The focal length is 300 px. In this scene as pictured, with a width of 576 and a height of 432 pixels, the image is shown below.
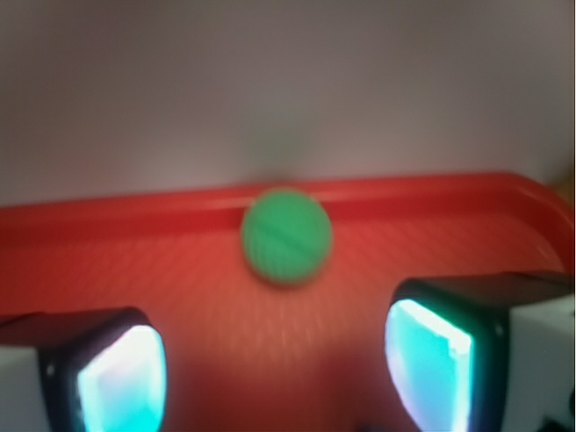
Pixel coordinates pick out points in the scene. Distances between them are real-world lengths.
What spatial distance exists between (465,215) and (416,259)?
0.134 feet

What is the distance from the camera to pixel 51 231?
147 millimetres

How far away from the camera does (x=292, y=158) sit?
0.15 metres

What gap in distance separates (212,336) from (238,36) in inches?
4.82

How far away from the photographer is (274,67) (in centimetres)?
11.4

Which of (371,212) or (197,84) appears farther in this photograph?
(371,212)

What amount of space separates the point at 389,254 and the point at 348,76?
8.5 cm

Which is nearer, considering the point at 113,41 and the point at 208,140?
the point at 113,41

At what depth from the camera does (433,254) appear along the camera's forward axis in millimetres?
148

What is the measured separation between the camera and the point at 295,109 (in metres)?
0.13

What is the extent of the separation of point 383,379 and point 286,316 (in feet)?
0.16

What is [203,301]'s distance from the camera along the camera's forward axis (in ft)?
0.45

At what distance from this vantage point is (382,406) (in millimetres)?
120

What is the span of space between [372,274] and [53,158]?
0.16 metres

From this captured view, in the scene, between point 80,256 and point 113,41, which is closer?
point 113,41

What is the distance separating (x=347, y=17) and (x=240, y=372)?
5.74 inches

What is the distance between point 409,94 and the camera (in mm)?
125

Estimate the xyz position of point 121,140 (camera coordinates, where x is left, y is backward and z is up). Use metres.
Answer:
(0.070, -0.133, 0.037)

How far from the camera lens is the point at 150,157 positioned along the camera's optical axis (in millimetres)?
141

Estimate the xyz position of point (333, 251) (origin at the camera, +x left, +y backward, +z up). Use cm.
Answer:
(-3.0, -14.8, -1.6)

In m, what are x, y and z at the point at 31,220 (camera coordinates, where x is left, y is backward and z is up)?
(0.127, -0.147, 0.000)
